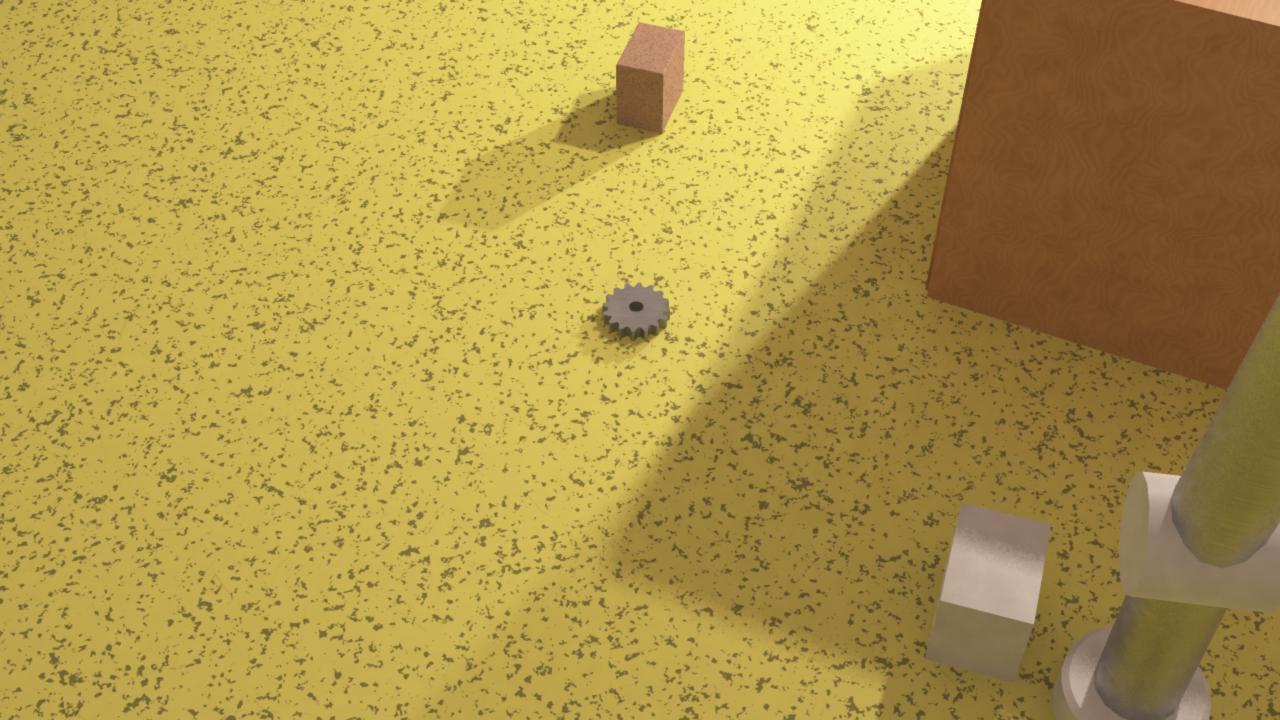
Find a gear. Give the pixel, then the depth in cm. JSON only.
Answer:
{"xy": [640, 320], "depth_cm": 120.6}

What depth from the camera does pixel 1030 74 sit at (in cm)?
105.7

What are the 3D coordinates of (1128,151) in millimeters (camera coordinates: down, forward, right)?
(-139, 1067, 325)

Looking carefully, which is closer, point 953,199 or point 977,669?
point 977,669

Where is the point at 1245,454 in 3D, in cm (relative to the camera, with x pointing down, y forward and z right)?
(4.4, 74.7, 28.2)

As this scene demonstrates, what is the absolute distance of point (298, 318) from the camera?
4.006 feet

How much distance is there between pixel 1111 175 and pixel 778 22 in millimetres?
466

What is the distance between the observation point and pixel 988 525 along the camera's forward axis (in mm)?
1011

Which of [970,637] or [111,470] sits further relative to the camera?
[111,470]

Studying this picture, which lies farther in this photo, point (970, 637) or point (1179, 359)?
point (1179, 359)

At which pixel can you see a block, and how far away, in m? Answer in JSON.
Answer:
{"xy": [989, 592], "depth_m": 0.978}

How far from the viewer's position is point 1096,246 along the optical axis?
1134mm

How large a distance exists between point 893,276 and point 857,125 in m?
0.182

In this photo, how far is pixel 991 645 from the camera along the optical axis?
0.992 metres

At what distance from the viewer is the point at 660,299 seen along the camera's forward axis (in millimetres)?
1221

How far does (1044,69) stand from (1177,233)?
154mm

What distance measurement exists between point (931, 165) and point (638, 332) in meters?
0.313

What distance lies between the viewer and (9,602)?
1051 mm

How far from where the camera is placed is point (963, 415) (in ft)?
3.804
